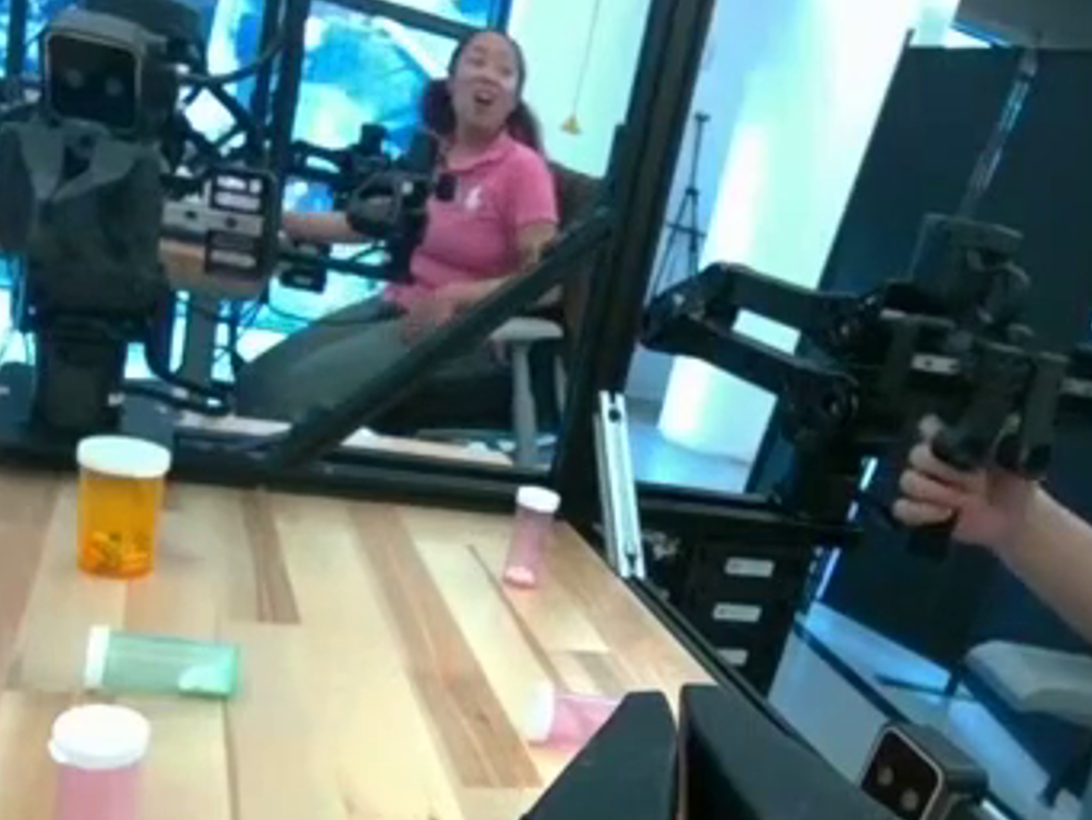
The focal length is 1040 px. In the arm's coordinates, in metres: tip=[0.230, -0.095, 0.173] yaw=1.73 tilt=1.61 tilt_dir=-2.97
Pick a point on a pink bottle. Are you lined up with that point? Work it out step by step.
Pink bottle: pixel (97, 731)
Where the gripper would land if lowered straight down: below the picture
Gap right in the picture ≈ -0.131 m
Gap up in the picture ≈ 0.185 m
Picture right, in the arm's axes = (cos(yaw), sin(yaw)) = (cos(1.73), sin(1.73)) = (-0.159, 0.987)
Picture up, in the arm's axes = (-sin(yaw), cos(yaw)) = (-0.987, -0.159)
Move = gap right × picture right + gap up × picture up = -0.131 × (-0.159, 0.987) + 0.185 × (-0.987, -0.159) = (-0.162, -0.159) m
Target = tip + move = (0.230, -0.095) + (-0.162, -0.159) = (0.068, -0.254) m
Distance to move = √((-0.162)² + (-0.159)²) = 0.227 m
Lined up (within 0.02 m)? 0.227 ≥ 0.02, so no
